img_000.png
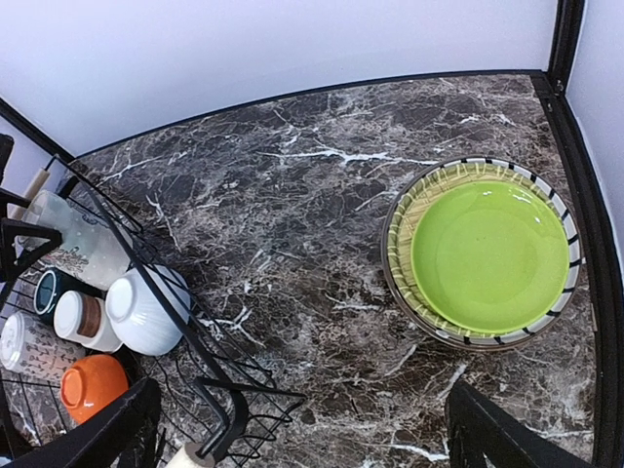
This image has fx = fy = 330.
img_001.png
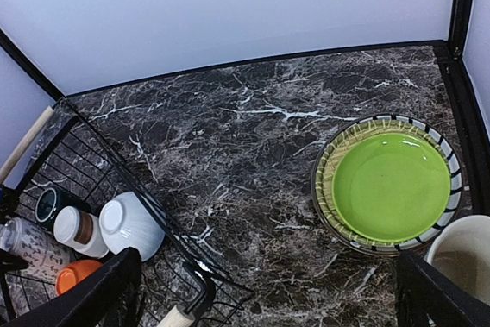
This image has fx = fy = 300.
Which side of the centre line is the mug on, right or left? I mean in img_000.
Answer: left
